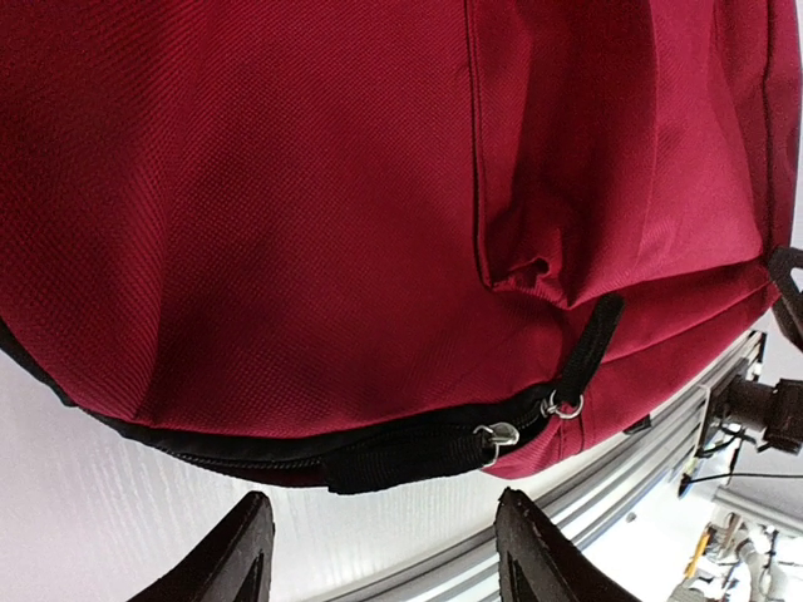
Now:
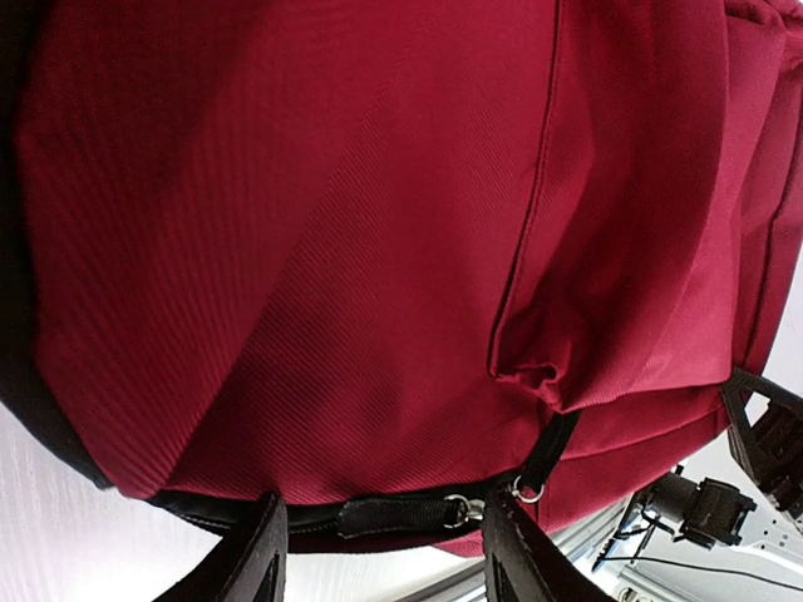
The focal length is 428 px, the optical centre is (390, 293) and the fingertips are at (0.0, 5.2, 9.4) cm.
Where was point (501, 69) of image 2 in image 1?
out of view
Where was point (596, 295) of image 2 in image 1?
[573, 175]
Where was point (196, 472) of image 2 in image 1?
[173, 408]
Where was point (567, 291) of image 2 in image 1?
[543, 179]
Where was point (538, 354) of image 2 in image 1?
[525, 250]
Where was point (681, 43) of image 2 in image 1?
out of view
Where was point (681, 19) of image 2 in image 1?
out of view
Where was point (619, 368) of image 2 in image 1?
[615, 246]
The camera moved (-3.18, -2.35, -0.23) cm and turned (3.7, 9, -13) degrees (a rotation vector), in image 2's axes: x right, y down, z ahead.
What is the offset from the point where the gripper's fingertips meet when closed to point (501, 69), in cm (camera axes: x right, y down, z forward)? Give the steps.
Match in image 1: out of view, so can't triangulate
Estimated depth: about 11.9 cm
Right of the camera: about 3.5 cm
Down from the camera: about -7.0 cm
Offset = (right, down, depth) - fingertips = (3.5, -7.0, 11.9) - (0.0, 5.2, 9.4) = (3.5, -12.2, 2.5) cm
If I closed now, would that point be between the fingertips? no
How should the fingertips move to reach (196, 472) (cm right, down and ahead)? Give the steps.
Match in image 1: (173, 408)
Lens distortion: noticeable, but triangulation still works here
With the camera's turn undone = (173, 408) rotated by (-3.7, -9, 13) degrees = (49, 385)
Disparity in x = 49 - 196 = -147 px
Pixels from centre = 49 - 390 = -341 px
Depth = (focal length * move right - pixels from centre * move ahead) / disparity = (428 * (-3.18) - (-341) * (-0.23)) / (-147) = (-1361.04 - 78.43) / (-147) = -1439.47 / (-147) = 9.8 cm
Right of the camera: about -5.1 cm
Down from the camera: about 4.7 cm
Offset = (right, down, depth) - fingertips = (-5.1, 4.7, 9.8) - (0.0, 5.2, 9.4) = (-5.1, -0.5, 0.4) cm
If I closed now, would that point be between the fingertips? no
